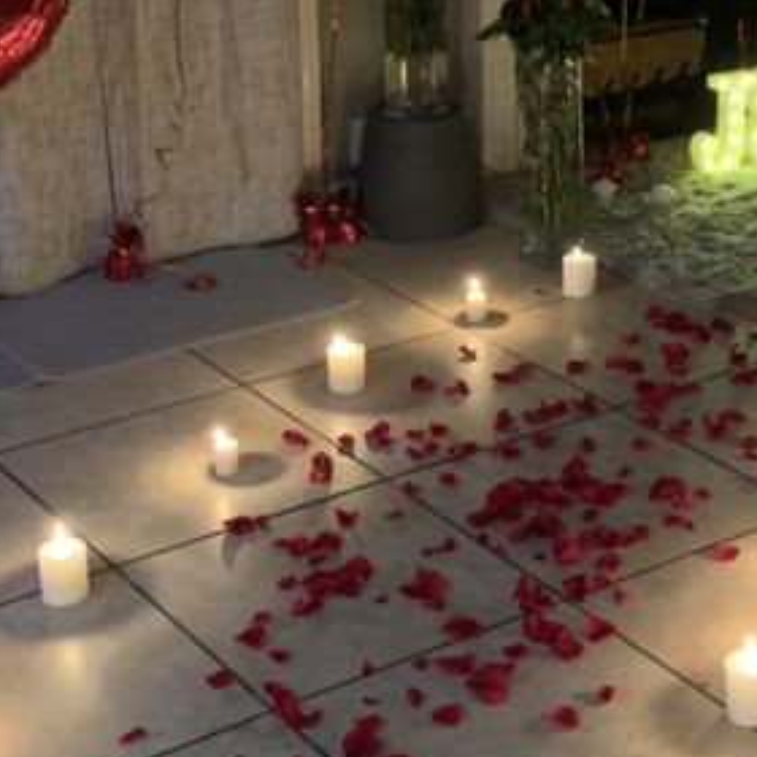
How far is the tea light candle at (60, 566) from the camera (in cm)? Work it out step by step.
Endpoints: (58, 522), (64, 610)
True size ≈ 11.8 cm
Size in the image = √((64 − 58)² + (610 − 522)²) = 88 px
Focal length ≈ 1930 px
Distance from the camera = focal length × true size / size in the image = 1930 × 11.8 / 88 = 258.8 cm
